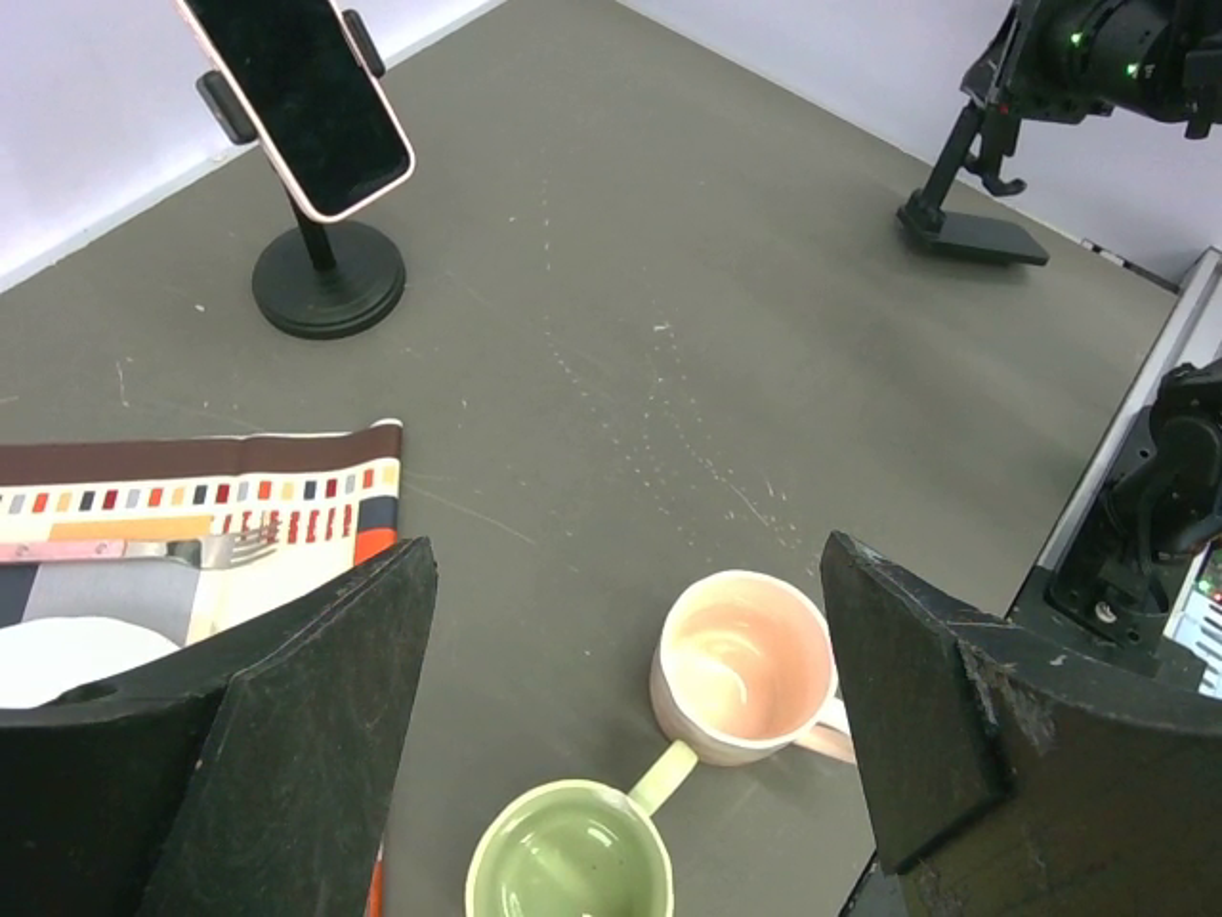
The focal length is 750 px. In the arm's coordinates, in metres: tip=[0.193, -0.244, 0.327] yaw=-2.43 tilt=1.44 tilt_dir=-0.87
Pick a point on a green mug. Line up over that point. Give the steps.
Green mug: at (569, 870)
Going straight down, the gripper lands at: (598, 794)
Offset right in the picture ≈ -0.014 m
Offset up in the picture ≈ -0.038 m
Picture right, in the arm's axes = (cos(yaw), sin(yaw)) = (cos(-2.43), sin(-2.43)) = (-0.757, -0.653)
Picture up, in the arm's axes = (-sin(yaw), cos(yaw)) = (0.653, -0.757)
Move = offset right × picture right + offset up × picture up = -0.014 × (-0.757, -0.653) + (-0.038) × (0.653, -0.757) = (-0.014, 0.038) m
Target = tip + move = (0.193, -0.244) + (-0.014, 0.038) = (0.179, -0.206) m
Length of the move = √((-0.014)² + 0.038²) = 0.040 m
Lined up already (within 0.02 m)? 0.040 ≥ 0.02, so no
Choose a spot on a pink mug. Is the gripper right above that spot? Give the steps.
Pink mug: at (745, 669)
Going straight down, the gripper lands at: (598, 794)
Offset right in the picture ≈ 0.086 m
Offset up in the picture ≈ 0.069 m
Picture right, in the arm's axes = (cos(yaw), sin(yaw)) = (cos(-2.43), sin(-2.43)) = (-0.757, -0.653)
Picture up, in the arm's axes = (-sin(yaw), cos(yaw)) = (0.653, -0.757)
Move = offset right × picture right + offset up × picture up = 0.086 × (-0.757, -0.653) + 0.069 × (0.653, -0.757) = (-0.020, -0.108) m
Target = tip + move = (0.193, -0.244) + (-0.020, -0.108) = (0.173, -0.352) m
Length of the move = √((-0.020)² + (-0.108)²) = 0.110 m
Lined up (within 0.02 m)? 0.110 ≥ 0.02, so no
